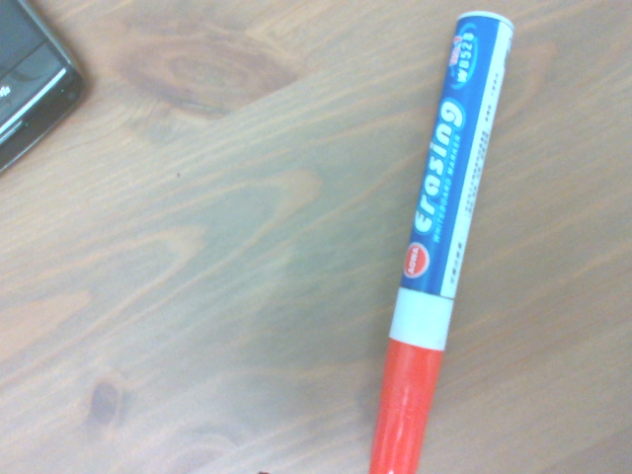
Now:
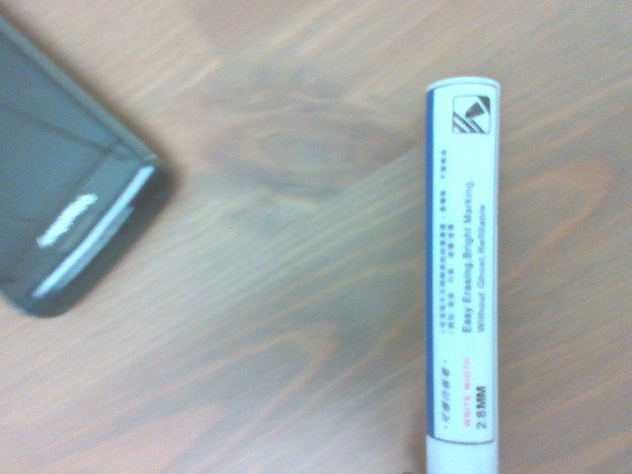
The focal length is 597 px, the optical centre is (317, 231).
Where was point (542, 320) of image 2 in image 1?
[380, 234]
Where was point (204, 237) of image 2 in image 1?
[104, 142]
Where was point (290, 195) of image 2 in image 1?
[182, 112]
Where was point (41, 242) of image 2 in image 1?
out of view
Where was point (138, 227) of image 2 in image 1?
[44, 125]
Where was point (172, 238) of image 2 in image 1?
[75, 140]
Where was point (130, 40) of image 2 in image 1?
out of view
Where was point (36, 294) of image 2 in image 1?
out of view
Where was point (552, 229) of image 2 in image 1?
[395, 160]
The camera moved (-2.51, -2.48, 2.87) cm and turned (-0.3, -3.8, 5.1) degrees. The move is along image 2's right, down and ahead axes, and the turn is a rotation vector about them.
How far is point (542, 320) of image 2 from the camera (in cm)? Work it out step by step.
Match in image 1: (380, 234)
Lens distortion: small
Corrected for the turn = (380, 234) rotated by (0.3, 3.8, -5.1) degrees = (420, 223)
Shift in x = 420 - 542 = -122 px
Pixels from centre = 420 - 317 = 103 px
Depth = (focal length * move right - pixels from centre * move ahead) / shift = (597 * (-2.51) - 103 * 2.87) / (-122) = (-1498.47 - 295.61) / (-122) = -1794.08 / (-122) = 14.7 cm
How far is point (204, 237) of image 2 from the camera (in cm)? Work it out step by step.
Match in image 1: (104, 142)
Lens distortion: small
Corrected for the turn = (104, 142) rotated by (0.3, 3.8, -5.1) degrees = (140, 158)
Shift in y = 158 - 237 = -79 px
Pixels from centre = 158 - 231 = -73 px
Depth = (focal length * move down - pixels from centre * move ahead) / shift = (597 * (-2.48) - (-73) * 2.87) / (-79) = (-1480.56 - (-209.51)) / (-79) = -1271.05 / (-79) = 16.1 cm
